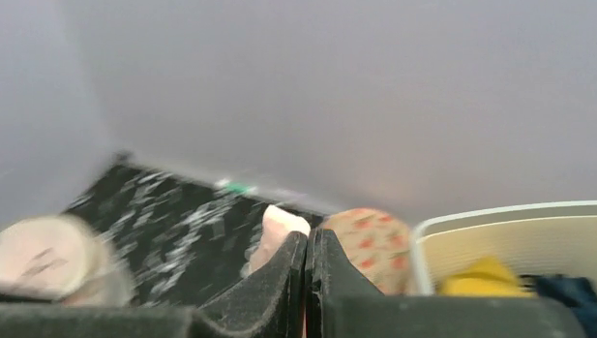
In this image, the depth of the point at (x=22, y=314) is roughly three centimetres.
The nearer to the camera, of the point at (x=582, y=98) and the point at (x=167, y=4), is the point at (x=582, y=98).
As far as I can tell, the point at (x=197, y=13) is sixty-nine centimetres from the camera.
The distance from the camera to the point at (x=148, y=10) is seventy-two centimetres.
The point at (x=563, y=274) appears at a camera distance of sixty-six centimetres.
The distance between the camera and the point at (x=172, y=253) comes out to seventy-five centimetres.
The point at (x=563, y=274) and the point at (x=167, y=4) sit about seventy-eight centimetres from each other.
